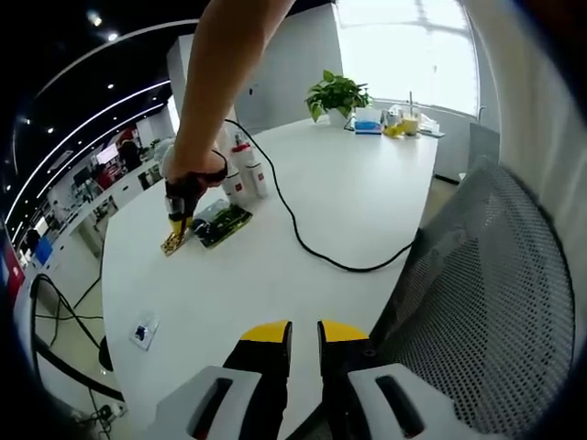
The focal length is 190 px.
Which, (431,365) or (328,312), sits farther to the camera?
(328,312)

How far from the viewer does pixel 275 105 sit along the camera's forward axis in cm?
259.8

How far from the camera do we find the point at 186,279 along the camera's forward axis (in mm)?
265

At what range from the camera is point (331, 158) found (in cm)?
58.0

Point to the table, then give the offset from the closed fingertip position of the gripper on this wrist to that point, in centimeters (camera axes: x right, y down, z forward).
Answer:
(358, 192), offset (12.1, -13.3, 26.9)

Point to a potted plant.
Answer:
[339,94]

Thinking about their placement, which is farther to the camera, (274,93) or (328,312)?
(274,93)

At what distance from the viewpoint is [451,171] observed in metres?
1.748

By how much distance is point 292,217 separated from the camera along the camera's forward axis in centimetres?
35.4

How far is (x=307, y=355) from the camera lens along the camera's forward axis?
0.167 m

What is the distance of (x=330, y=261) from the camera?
25.8 centimetres

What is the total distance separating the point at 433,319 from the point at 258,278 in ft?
0.719

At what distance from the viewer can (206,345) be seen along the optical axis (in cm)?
18.0

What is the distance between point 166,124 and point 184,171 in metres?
6.458

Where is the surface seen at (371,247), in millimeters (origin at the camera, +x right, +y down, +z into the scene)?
(101, 23, 269)

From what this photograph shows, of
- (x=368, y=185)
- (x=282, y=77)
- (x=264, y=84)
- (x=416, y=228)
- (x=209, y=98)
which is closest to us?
(x=209, y=98)

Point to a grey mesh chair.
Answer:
[486,302]

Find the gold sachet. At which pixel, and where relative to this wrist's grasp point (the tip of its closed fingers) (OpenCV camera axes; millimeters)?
(171,244), offset (-269, -25, 214)

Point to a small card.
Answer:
(141, 332)

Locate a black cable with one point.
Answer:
(298,237)

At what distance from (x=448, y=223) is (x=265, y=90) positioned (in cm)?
332.5

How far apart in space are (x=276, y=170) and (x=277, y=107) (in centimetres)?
273.3

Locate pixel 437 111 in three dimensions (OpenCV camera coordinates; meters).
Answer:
(1.530, -1.360, 1.461)
